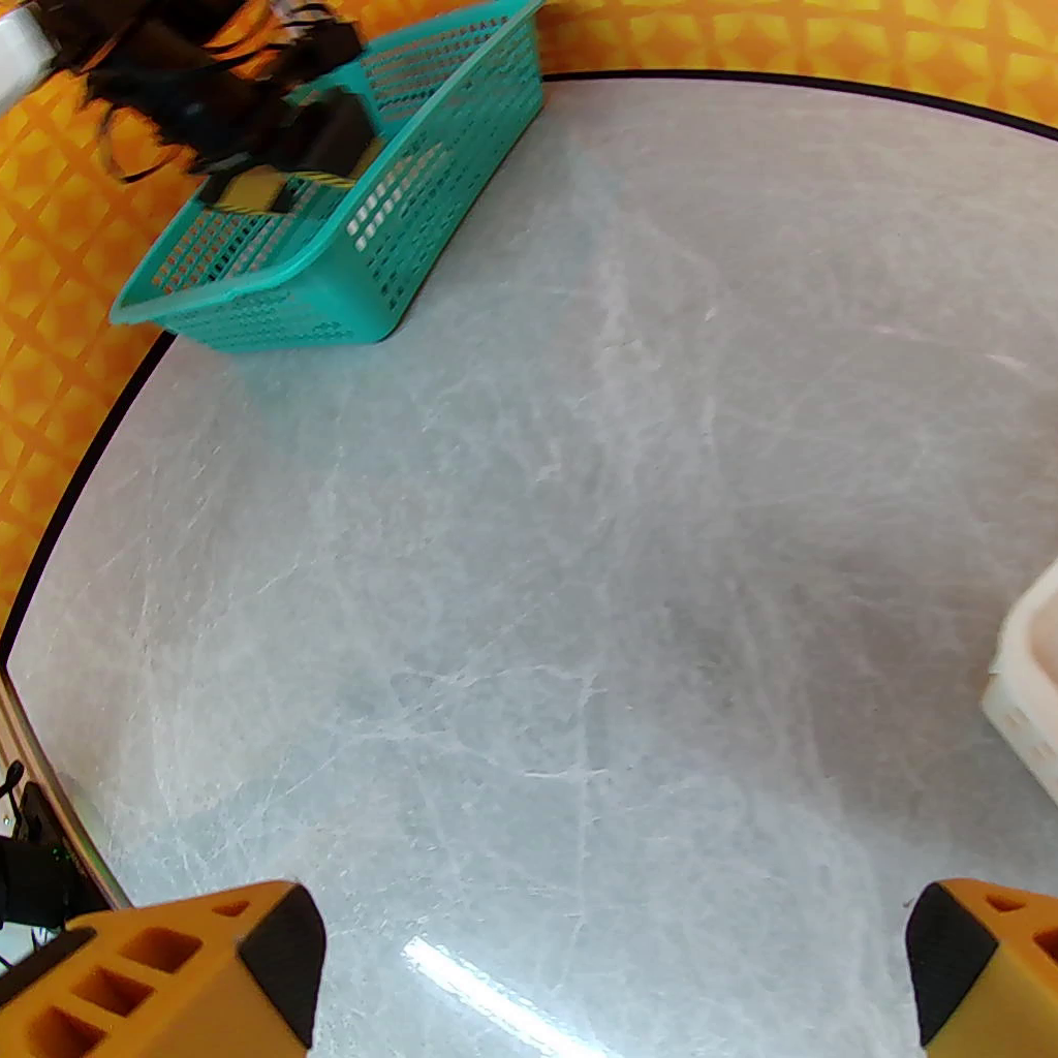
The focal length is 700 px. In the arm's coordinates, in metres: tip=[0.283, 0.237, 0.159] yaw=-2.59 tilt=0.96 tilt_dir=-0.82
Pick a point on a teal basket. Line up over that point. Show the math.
Teal basket: at (452, 86)
Spot straight below the gripper: (731, 892)
Gap right in the picture ≈ -0.108 m
Gap up in the picture ≈ 0.421 m
Picture right, in the arm's axes = (cos(yaw), sin(yaw)) = (cos(-2.59), sin(-2.59)) = (-0.852, -0.524)
Picture up, in the arm's axes = (-sin(yaw), cos(yaw)) = (0.524, -0.852)
Move = gap right × picture right + gap up × picture up = -0.108 × (-0.852, -0.524) + 0.421 × (0.524, -0.852) = (0.313, -0.302) m
New position = tip + move = (0.283, 0.237) + (0.313, -0.302) = (0.596, -0.065) m
Length of the move = √(0.313² + (-0.302)²) = 0.435 m
Lined up to begin with (within 0.02 m)? 0.435 ≥ 0.02, so no
